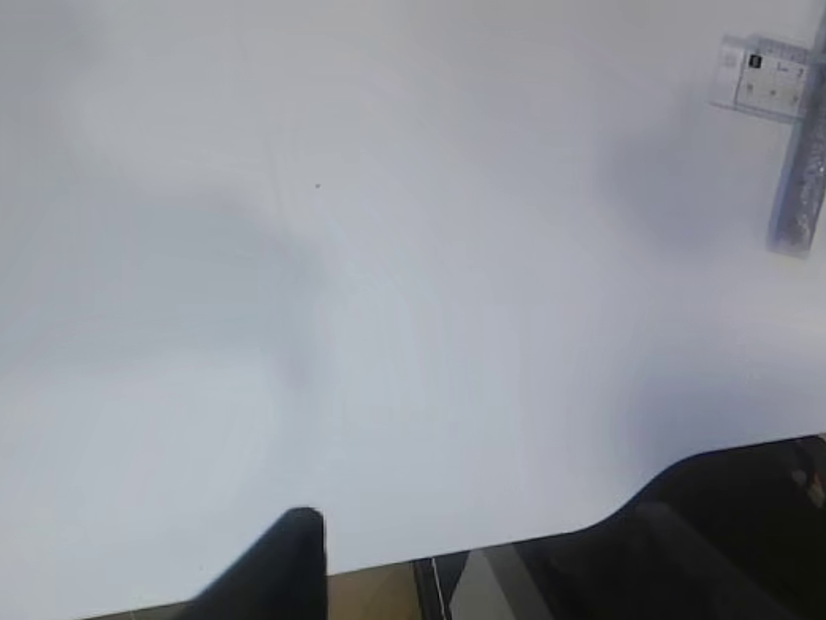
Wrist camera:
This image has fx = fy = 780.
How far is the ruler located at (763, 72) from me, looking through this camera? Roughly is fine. It's 33cm away.
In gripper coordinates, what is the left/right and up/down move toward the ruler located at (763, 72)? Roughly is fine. It's 12cm right and 7cm up in the gripper's frame.
